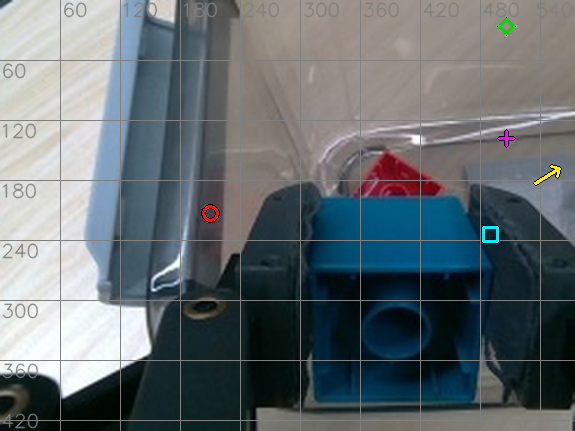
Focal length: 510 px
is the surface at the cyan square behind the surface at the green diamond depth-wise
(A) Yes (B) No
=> (B) No
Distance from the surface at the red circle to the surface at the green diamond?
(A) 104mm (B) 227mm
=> (B) 227mm
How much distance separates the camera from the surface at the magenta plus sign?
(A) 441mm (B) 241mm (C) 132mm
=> (B) 241mm
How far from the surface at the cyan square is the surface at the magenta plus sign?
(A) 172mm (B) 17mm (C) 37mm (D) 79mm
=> (A) 172mm
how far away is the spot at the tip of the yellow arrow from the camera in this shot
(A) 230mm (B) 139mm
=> (A) 230mm
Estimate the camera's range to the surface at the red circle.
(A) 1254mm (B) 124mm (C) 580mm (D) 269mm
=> (B) 124mm
